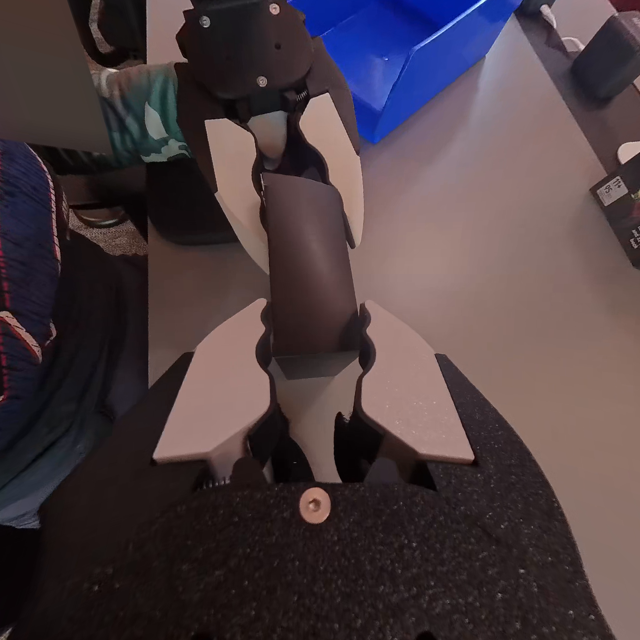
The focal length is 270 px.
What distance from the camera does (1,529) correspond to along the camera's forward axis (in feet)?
0.971

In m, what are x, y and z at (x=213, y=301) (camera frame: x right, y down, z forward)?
(-0.104, -0.018, 0.264)

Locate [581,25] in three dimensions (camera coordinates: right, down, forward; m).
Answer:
(0.426, -0.479, 0.437)

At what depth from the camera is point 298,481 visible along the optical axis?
207 millimetres

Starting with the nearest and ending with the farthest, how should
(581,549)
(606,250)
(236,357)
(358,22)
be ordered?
(236,357) < (581,549) < (606,250) < (358,22)

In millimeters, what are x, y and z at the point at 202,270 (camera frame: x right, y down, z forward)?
(-119, -51, 273)

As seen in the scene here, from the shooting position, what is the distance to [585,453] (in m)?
0.244

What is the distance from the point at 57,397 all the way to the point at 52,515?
4.55 inches

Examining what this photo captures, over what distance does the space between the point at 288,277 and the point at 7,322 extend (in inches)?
6.52

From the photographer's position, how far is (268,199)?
0.475 feet

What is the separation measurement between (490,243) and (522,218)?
0.059 m

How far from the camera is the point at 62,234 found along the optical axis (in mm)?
206

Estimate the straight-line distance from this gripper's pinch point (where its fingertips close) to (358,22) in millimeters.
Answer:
510

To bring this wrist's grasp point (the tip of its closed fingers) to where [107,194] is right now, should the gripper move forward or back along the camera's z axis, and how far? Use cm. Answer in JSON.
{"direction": "forward", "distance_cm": 19.4}

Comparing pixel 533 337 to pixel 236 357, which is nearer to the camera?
pixel 236 357

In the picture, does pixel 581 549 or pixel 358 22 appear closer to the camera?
pixel 581 549

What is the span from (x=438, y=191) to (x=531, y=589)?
0.358 m

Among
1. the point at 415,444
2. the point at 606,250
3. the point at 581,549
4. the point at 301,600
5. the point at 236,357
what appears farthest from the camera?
the point at 606,250

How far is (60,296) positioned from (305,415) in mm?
223

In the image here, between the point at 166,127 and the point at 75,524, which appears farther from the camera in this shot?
the point at 166,127

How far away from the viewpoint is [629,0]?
125.6cm

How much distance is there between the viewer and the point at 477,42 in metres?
0.334

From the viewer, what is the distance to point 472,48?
0.336 m

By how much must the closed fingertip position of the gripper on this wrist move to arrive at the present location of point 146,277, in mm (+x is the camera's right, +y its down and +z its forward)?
(-204, -43, 173)

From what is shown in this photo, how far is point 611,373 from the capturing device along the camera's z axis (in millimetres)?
268

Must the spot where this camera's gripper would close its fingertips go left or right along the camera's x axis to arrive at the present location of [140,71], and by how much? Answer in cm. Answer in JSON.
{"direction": "left", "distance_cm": 15.1}

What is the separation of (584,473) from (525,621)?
0.994 feet
